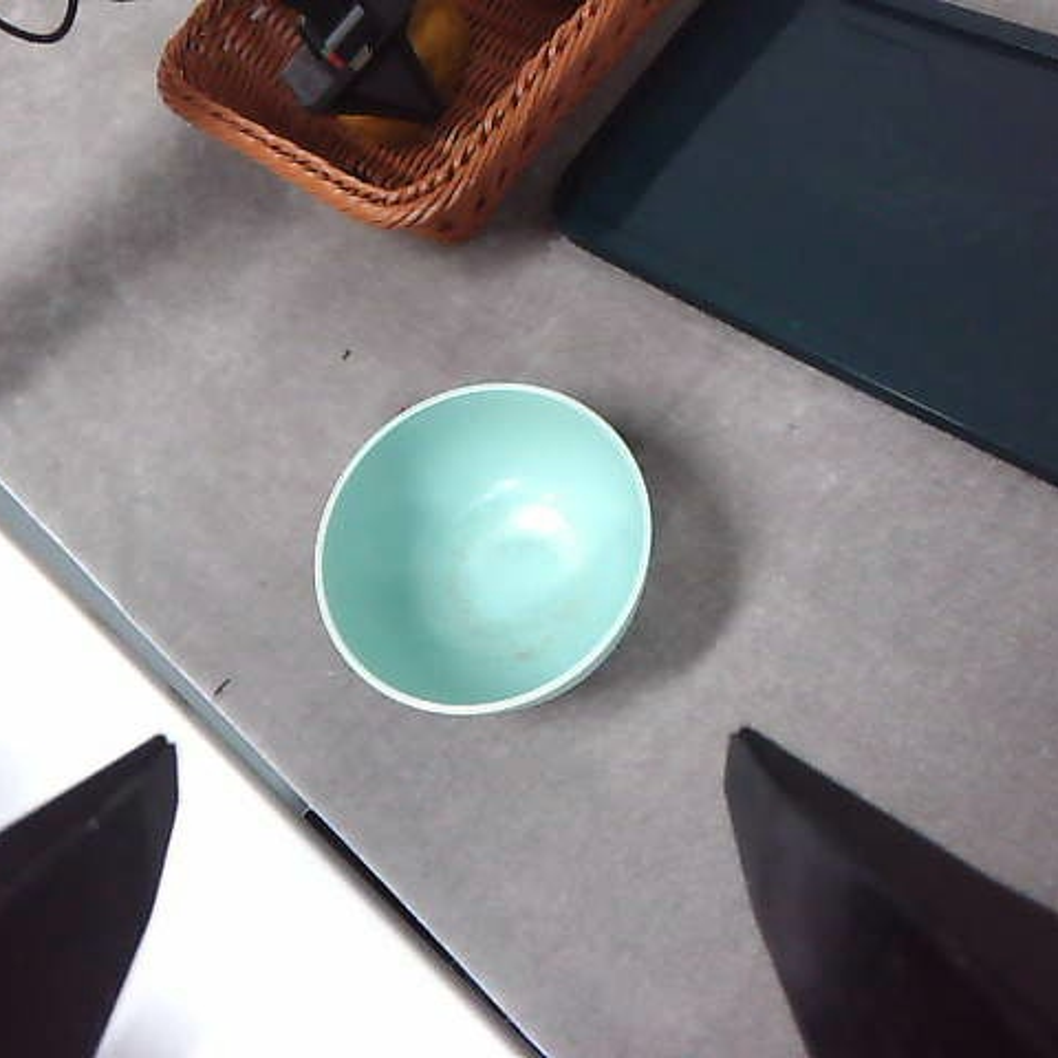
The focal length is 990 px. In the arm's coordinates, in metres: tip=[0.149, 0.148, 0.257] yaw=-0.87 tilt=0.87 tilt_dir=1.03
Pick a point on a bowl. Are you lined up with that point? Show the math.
Bowl: at (486, 547)
Where the gripper would land if lowered vertically: (706, 913)
Offset right in the picture ≈ -0.070 m
Offset up in the picture ≈ 0.134 m
Picture right, in the arm's axes = (cos(yaw), sin(yaw)) = (cos(-0.87), sin(-0.87)) = (0.645, -0.764)
Picture up, in the arm's axes = (-sin(yaw), cos(yaw)) = (0.764, 0.645)
Move = offset right × picture right + offset up × picture up = -0.070 × (0.645, -0.764) + 0.134 × (0.764, 0.645) = (0.057, 0.140) m
Target = tip + move = (0.149, 0.148) + (0.057, 0.140) = (0.206, 0.288) m
Distance to move = √(0.057² + 0.140²) = 0.151 m
Lined up (within 0.02 m)? 0.151 ≥ 0.02, so no
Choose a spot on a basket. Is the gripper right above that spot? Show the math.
Basket: at (474, 181)
Where the gripper would land if lowered vertically: (706, 913)
Offset right in the picture ≈ -0.056 m
Offset up in the picture ≈ 0.264 m
Picture right, in the arm's axes = (cos(yaw), sin(yaw)) = (cos(-0.87), sin(-0.87)) = (0.645, -0.764)
Picture up, in the arm's axes = (-sin(yaw), cos(yaw)) = (0.764, 0.645)
Move = offset right × picture right + offset up × picture up = -0.056 × (0.645, -0.764) + 0.264 × (0.764, 0.645) = (0.166, 0.213) m
Target = tip + move = (0.149, 0.148) + (0.166, 0.213) = (0.315, 0.361) m
Distance to move = √(0.166² + 0.213²) = 0.270 m
Lined up (within 0.02 m)? 0.270 ≥ 0.02, so no
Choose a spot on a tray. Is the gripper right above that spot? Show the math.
Tray: at (873, 199)
Where the gripper would land if lowered vertically: (706, 913)
Offset right in the picture ≈ 0.091 m
Offset up in the picture ≈ 0.260 m
Picture right, in the arm's axes = (cos(yaw), sin(yaw)) = (cos(-0.87), sin(-0.87)) = (0.645, -0.764)
Picture up, in the arm's axes = (-sin(yaw), cos(yaw)) = (0.764, 0.645)
Move = offset right × picture right + offset up × picture up = 0.091 × (0.645, -0.764) + 0.260 × (0.764, 0.645) = (0.257, 0.098) m
Target = tip + move = (0.149, 0.148) + (0.257, 0.098) = (0.406, 0.246) m
Distance to move = √(0.257² + 0.098²) = 0.275 m
Lined up (within 0.02 m)? 0.275 ≥ 0.02, so no
